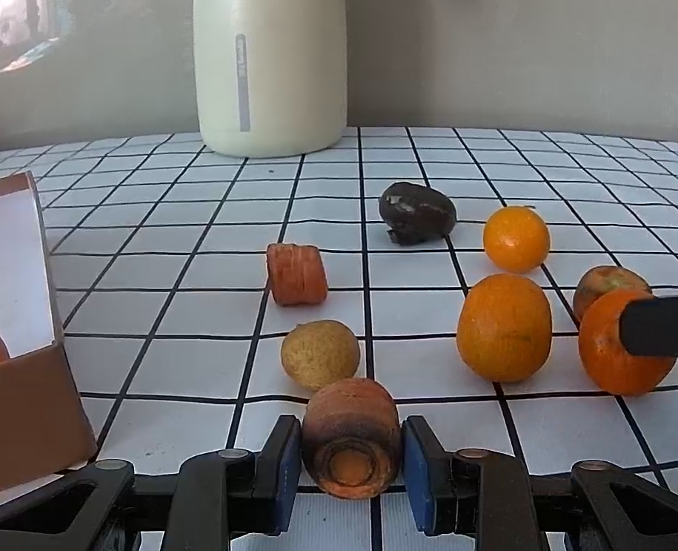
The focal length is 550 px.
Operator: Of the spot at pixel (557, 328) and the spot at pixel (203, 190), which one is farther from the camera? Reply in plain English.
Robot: My answer is the spot at pixel (203, 190).
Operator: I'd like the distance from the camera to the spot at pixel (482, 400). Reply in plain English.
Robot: Depth: 19.1 cm.
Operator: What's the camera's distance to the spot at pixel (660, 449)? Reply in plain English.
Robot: Approximately 16.3 cm.
